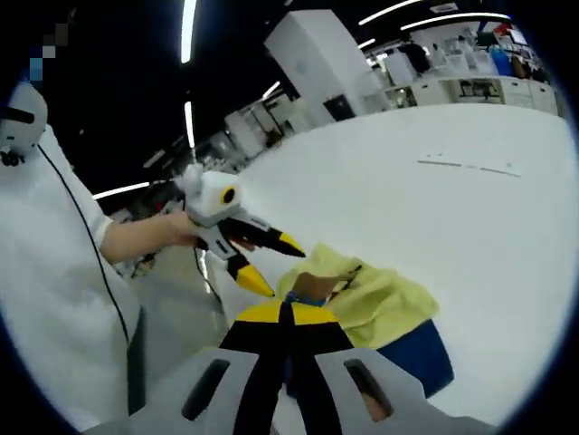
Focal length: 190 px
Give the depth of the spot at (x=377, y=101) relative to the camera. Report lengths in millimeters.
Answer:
2430 mm or so.
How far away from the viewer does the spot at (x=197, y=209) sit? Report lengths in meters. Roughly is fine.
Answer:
Close to 0.24 m.
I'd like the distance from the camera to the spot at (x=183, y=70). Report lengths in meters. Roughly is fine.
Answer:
It's roughly 2.32 m from the lens.
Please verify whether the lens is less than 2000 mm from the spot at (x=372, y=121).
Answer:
Yes.
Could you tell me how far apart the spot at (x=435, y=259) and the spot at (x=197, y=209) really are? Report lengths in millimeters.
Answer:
Just about 337 mm.
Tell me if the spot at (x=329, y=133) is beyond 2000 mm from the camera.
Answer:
No.
